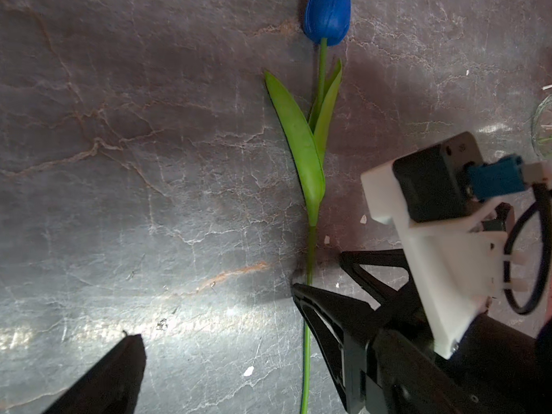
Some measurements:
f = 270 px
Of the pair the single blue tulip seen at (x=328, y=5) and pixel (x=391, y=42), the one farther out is pixel (x=391, y=42).
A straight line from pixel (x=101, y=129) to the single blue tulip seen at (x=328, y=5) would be one hundred seventy millimetres long.
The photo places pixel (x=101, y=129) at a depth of one hundred forty millimetres.
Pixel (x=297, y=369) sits two hundred thirty-seven millimetres from the camera.
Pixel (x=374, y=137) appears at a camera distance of two hundred fifty-eight millimetres.
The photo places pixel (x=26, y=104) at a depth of one hundred twenty-two millimetres.
